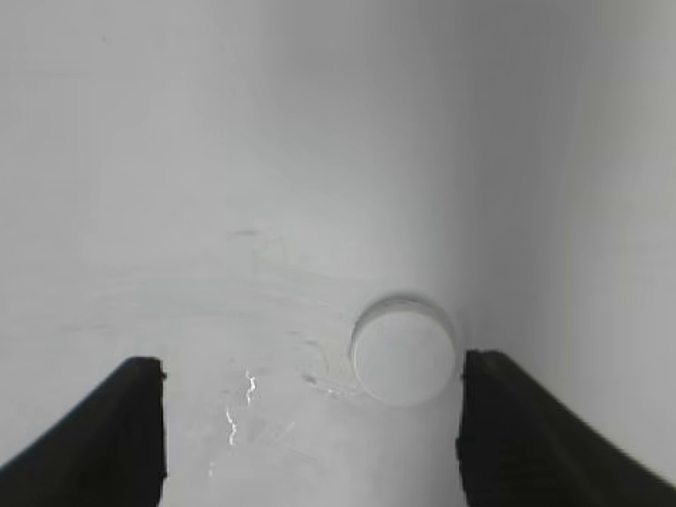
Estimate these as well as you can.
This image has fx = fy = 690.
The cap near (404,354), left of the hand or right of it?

Right.

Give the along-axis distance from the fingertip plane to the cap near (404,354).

0.12 meters.

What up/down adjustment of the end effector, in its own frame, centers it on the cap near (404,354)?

0.07 meters down.

